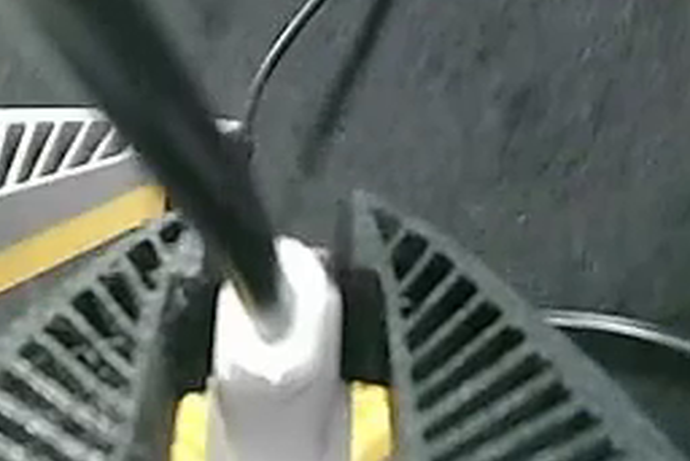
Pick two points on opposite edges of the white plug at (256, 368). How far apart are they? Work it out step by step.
True size ≈ 1.3 cm
Endpoints: (210, 370), (340, 365)
Size in the image = √((340 − 210)² + (370 − 365)²) = 130 px
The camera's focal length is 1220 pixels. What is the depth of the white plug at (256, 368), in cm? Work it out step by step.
Depth = focal length × true size ÷ size in the image = 1220 × 1.3 ÷ 130 = 12.2 cm
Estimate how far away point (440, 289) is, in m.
0.115
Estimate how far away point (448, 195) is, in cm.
25.9
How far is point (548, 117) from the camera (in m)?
0.254
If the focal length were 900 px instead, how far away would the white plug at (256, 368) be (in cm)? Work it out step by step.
Depth = focal length × true size ÷ size in the image = 900 × 1.3 ÷ 130 = 9.0 cm
